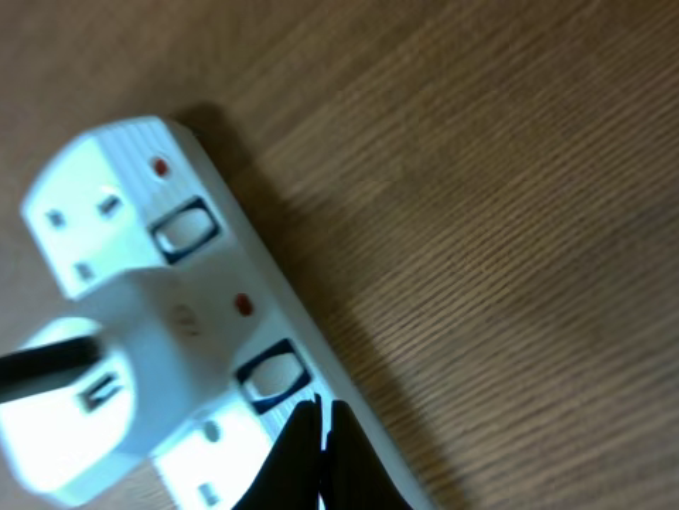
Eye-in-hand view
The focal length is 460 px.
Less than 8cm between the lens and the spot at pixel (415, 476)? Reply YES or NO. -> NO
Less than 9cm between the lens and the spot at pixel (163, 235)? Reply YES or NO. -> NO
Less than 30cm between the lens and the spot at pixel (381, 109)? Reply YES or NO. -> YES
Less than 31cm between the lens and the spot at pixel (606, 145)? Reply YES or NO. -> YES
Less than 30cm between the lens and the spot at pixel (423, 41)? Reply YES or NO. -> YES
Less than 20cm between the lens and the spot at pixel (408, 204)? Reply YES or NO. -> YES
